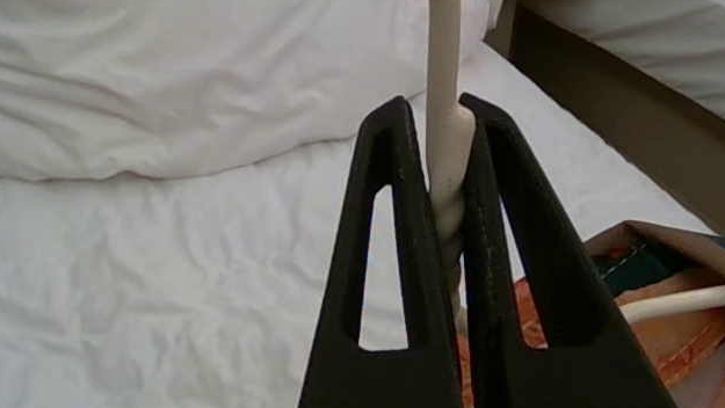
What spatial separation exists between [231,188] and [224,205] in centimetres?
3.2

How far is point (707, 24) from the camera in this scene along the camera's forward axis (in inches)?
59.90

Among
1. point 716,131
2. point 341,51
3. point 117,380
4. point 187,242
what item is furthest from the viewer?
point 716,131

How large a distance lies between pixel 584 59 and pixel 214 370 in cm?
147.1

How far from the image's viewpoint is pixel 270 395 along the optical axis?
2.261 feet

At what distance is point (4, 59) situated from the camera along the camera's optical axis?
2.912ft

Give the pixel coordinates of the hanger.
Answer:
(439,20)

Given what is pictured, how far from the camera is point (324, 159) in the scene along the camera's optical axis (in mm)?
974

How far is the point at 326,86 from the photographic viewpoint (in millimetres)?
966

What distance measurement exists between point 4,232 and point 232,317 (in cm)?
30.1

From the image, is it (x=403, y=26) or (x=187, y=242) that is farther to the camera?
(x=403, y=26)

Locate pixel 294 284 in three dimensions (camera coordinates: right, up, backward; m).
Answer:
(-0.072, -0.084, -0.801)

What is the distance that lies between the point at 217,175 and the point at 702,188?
1.229 meters

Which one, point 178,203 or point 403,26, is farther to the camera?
point 403,26

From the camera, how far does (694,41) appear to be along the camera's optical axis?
1560 mm

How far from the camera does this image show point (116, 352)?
72.6 centimetres

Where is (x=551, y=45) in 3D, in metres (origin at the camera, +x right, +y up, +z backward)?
(0.503, 0.421, -1.981)

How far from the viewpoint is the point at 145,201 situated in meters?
0.911
